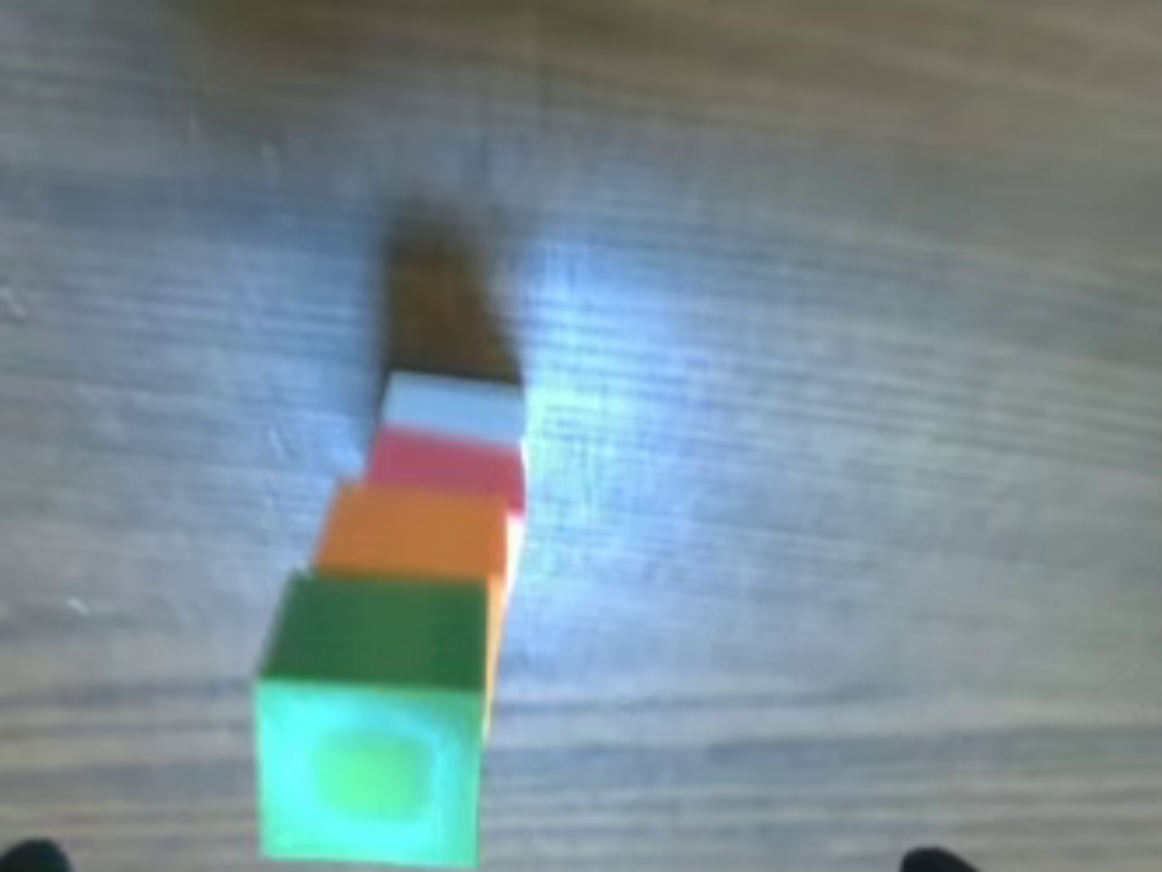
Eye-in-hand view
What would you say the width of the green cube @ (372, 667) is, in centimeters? 2.7
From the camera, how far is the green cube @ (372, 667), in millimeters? 137
